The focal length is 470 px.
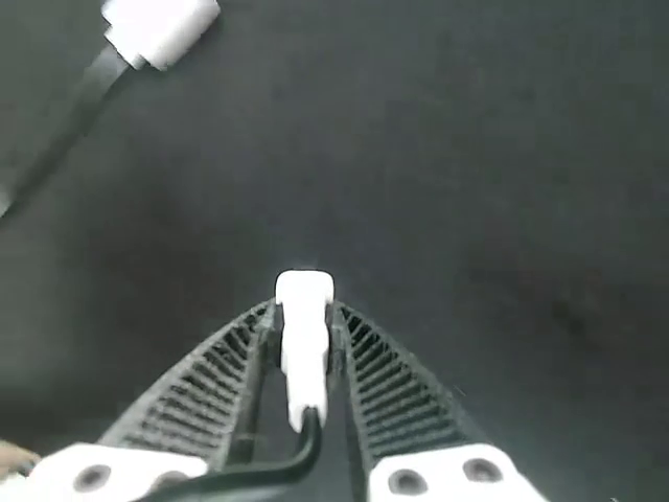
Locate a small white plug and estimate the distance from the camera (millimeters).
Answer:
(304,346), 119 millimeters

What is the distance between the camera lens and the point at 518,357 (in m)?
0.22

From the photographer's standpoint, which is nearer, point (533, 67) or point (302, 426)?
point (302, 426)

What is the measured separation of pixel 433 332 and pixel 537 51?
143 millimetres

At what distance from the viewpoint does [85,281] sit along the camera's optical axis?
9.80 inches

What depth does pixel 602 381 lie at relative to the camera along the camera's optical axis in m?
0.22

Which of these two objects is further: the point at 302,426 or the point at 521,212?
the point at 521,212

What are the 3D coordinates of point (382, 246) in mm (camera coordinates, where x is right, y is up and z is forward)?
(26, -1, 231)

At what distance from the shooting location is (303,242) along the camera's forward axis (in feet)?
0.78

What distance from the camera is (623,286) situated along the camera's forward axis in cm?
21.8

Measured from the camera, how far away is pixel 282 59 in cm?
24.3

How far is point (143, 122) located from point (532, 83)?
196 mm

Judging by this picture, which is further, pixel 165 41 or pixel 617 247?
pixel 165 41

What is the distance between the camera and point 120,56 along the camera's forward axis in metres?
0.25

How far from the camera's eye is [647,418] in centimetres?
21.4

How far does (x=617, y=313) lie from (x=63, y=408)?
27.6cm

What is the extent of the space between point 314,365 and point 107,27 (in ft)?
0.76

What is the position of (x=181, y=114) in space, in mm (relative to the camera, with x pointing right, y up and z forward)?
(-76, 67, 248)
